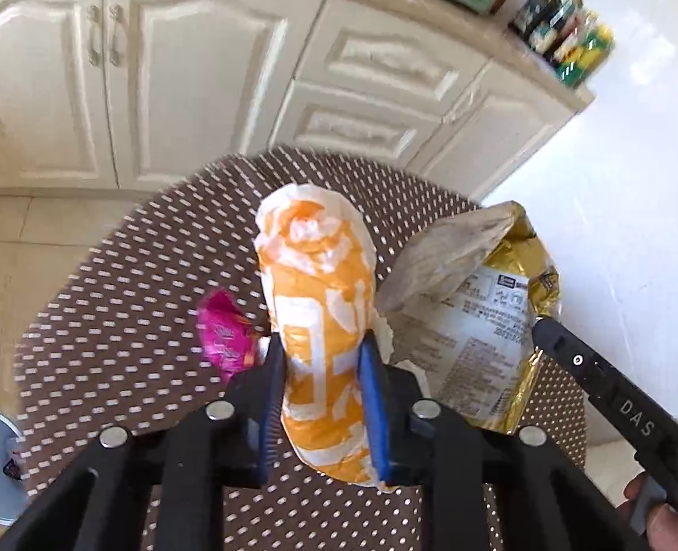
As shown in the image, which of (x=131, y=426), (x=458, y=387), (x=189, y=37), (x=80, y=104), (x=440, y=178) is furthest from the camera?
(x=440, y=178)

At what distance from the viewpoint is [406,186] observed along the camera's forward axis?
377 mm

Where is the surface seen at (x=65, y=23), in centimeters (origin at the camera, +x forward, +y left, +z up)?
(38.0, 51.3, 46.7)

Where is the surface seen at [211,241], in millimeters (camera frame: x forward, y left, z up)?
(261, 99, 25)

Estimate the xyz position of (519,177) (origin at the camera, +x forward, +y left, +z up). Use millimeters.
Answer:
(1054, -617, 321)

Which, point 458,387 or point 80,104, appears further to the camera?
point 80,104

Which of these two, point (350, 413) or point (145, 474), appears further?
point (350, 413)

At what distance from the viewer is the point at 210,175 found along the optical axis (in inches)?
11.27

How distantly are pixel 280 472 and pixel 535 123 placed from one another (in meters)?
1.058

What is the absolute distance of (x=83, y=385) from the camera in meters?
0.181

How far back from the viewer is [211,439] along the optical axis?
67 millimetres

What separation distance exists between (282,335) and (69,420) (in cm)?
18.7

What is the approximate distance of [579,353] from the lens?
6.10 inches

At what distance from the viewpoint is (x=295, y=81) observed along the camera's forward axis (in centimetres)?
67.1

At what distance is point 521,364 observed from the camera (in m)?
0.165

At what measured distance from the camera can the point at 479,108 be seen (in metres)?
0.799

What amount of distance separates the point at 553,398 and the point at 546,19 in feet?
3.296

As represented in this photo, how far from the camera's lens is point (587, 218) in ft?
2.712

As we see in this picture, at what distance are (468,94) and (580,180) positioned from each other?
0.437 meters

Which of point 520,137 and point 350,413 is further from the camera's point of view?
point 520,137

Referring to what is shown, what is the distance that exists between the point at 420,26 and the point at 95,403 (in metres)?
0.770

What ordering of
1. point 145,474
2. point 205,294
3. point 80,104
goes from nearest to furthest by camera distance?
point 145,474 < point 205,294 < point 80,104

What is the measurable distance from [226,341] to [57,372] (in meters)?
0.126
